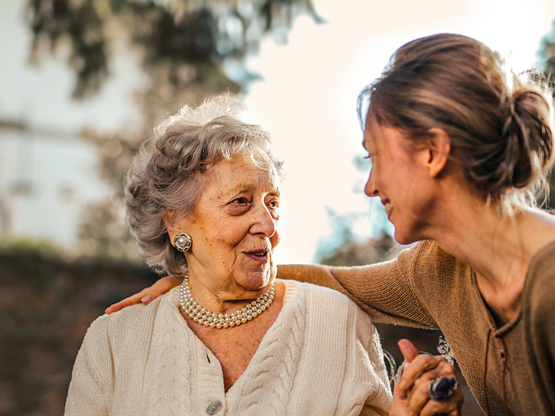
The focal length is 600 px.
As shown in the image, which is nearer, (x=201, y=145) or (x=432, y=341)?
(x=201, y=145)

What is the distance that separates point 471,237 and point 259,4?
356cm

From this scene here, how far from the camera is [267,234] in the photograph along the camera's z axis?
2159 millimetres

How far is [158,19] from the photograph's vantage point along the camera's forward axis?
5.20m

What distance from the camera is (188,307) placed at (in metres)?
2.25

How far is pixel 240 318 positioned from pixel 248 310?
0.14 ft

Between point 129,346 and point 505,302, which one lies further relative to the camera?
point 129,346

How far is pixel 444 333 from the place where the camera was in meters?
2.04

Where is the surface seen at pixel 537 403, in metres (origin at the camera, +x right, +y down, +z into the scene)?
(0.70, 0.53, 1.68)

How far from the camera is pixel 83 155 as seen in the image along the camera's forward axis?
27.2 ft

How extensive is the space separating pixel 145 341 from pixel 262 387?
1.55 feet

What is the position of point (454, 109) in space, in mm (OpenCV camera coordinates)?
(455, -255, 1583)

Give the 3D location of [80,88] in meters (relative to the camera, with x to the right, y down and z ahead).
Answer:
(-1.66, -1.01, 5.04)

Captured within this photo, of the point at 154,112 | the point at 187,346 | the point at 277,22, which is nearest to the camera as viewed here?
the point at 187,346

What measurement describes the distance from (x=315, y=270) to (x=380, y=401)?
23.5 inches

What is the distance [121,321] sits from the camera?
224 cm

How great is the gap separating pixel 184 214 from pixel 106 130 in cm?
495

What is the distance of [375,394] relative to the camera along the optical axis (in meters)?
2.06

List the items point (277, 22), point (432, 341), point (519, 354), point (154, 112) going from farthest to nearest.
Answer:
1. point (154, 112)
2. point (277, 22)
3. point (432, 341)
4. point (519, 354)

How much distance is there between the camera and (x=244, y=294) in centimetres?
220

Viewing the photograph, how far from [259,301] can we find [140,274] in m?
4.34

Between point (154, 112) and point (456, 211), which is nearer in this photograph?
point (456, 211)

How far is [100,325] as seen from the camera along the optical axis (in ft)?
7.40
